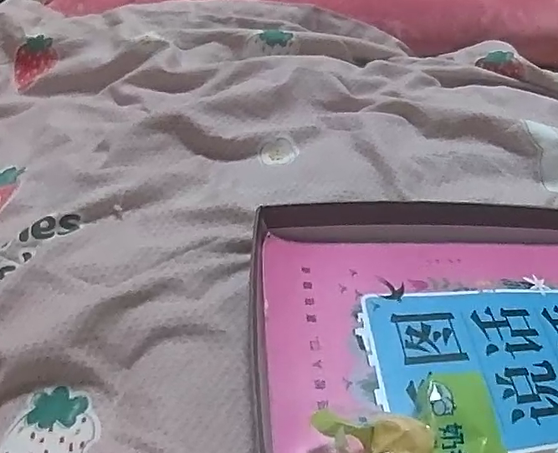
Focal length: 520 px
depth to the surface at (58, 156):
40.9 cm
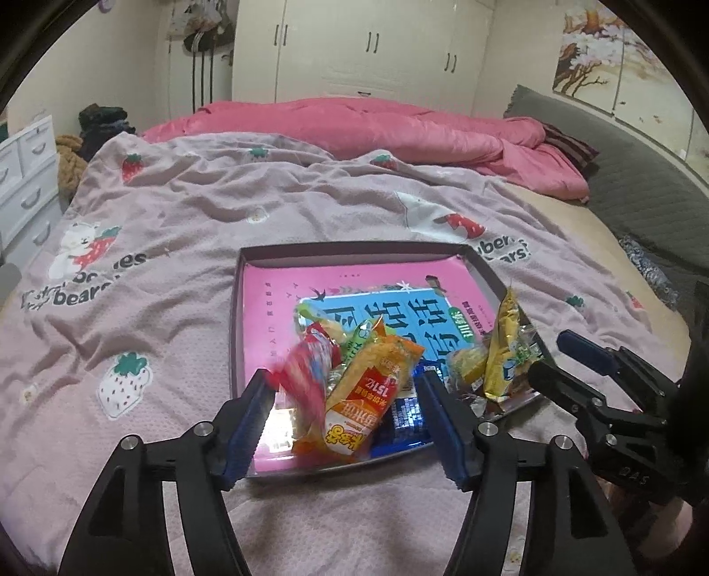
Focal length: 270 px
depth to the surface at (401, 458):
17.8 cm
